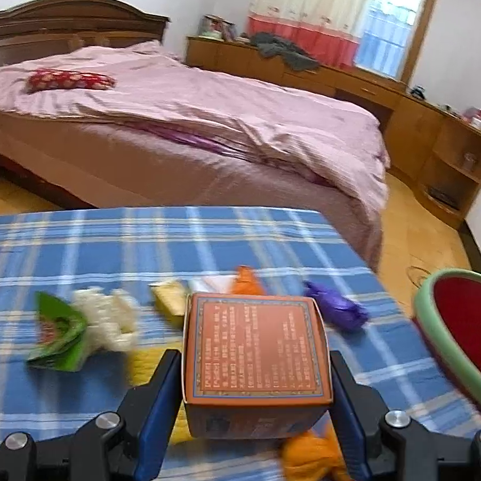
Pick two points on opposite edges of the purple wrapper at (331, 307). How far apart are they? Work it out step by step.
Actual size ≈ 6.9 cm
Edge pixels: (304, 291), (362, 326)
Apparent size = sqrt((362 - 304)^2 + (326 - 291)^2) = 68 px
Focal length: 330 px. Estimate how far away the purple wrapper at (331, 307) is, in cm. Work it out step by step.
Depth = focal length * actual size / apparent size = 330 * 6.9 / 68 = 33.5 cm
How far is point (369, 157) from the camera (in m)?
1.142
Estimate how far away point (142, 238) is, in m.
0.366
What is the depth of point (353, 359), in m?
0.293
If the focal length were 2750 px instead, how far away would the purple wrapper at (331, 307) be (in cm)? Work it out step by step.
Depth = focal length * actual size / apparent size = 2750 * 6.9 / 68 = 279.0 cm
